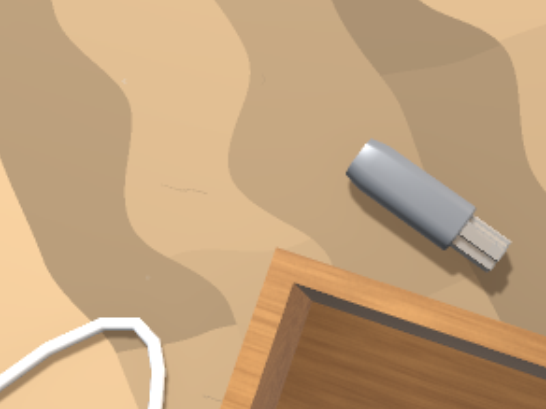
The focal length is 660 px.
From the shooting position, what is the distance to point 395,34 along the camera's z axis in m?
0.234

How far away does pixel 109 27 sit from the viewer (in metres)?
0.246

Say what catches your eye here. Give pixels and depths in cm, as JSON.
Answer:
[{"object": "plug", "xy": [425, 204], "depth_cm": 20.8}]

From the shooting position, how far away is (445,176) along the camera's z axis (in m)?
0.221

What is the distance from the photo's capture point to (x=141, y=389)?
0.219m

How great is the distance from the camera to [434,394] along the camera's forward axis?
0.672 ft

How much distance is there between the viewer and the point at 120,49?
0.244 m

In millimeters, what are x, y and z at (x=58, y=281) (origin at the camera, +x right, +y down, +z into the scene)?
(-73, 26, 230)

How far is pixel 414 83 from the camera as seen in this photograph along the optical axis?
229mm

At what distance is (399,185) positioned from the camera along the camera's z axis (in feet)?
0.690

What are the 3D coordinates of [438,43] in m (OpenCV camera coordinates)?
(0.058, -0.056, 0.231)
